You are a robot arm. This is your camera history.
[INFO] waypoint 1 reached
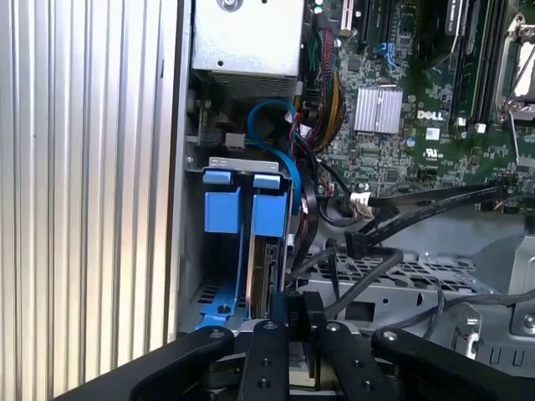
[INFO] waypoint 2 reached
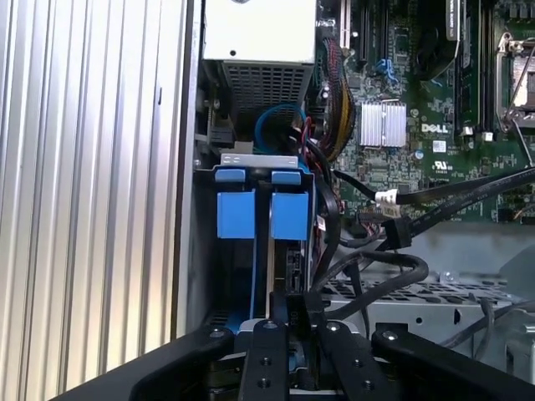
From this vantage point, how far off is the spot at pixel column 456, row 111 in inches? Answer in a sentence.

That's 12.7 inches.

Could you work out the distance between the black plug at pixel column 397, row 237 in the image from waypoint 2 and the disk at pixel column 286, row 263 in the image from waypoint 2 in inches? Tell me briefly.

Best guess: 2.6 inches.

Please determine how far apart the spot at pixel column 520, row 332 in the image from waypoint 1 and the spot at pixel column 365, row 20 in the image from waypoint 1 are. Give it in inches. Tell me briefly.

Roughly 12.2 inches.

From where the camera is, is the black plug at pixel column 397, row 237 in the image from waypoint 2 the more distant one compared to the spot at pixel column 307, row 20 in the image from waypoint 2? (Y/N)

N

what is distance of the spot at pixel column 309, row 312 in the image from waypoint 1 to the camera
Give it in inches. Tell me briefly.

5.3 inches or so.

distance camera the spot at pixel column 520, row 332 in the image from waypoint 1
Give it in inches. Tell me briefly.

Somewhere near 10.8 inches.

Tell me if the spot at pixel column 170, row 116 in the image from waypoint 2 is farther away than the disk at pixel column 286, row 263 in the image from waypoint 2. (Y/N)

Y

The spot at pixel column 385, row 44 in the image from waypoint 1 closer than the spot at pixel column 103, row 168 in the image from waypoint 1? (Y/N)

Y

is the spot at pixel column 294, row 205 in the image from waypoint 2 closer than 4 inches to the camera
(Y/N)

N

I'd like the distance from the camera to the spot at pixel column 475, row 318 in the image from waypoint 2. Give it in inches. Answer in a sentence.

Its depth is about 9.4 inches.

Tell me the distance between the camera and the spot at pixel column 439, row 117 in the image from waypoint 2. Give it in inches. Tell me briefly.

Estimated at 12.8 inches.

